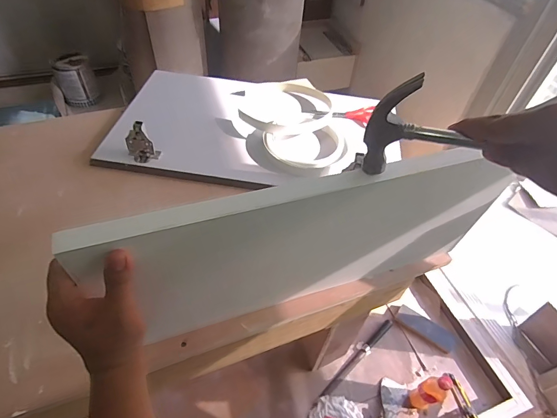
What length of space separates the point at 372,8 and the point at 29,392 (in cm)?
193.0

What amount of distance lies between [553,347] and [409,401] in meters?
0.81

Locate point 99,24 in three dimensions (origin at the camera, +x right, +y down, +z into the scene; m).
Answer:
(-0.869, -0.899, 1.737)

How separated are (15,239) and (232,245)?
34.7 cm

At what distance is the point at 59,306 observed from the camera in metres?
0.32

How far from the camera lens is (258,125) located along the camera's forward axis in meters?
0.74

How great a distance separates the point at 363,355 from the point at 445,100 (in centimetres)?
100.3

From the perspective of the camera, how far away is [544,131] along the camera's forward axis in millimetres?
255

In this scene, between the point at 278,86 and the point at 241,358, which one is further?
the point at 278,86

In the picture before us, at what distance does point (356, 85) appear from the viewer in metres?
1.94

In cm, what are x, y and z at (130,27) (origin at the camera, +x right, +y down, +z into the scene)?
(-53.2, -65.4, 128.4)

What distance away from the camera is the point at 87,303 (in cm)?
32.0

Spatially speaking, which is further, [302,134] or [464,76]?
[464,76]

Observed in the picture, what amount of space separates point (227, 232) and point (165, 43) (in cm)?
110.9

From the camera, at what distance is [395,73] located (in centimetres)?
161.4

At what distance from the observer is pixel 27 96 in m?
1.54

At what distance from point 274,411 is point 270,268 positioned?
0.56 metres

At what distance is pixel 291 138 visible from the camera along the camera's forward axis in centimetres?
74.5

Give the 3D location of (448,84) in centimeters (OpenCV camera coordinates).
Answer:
(64.7, -47.5, 136.0)

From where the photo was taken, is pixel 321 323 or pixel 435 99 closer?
pixel 321 323

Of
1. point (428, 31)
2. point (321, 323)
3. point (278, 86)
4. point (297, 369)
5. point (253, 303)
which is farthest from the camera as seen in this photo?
point (428, 31)

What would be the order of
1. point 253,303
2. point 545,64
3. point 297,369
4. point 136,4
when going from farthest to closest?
point 136,4 > point 545,64 > point 297,369 > point 253,303

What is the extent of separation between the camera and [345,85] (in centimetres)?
199.0
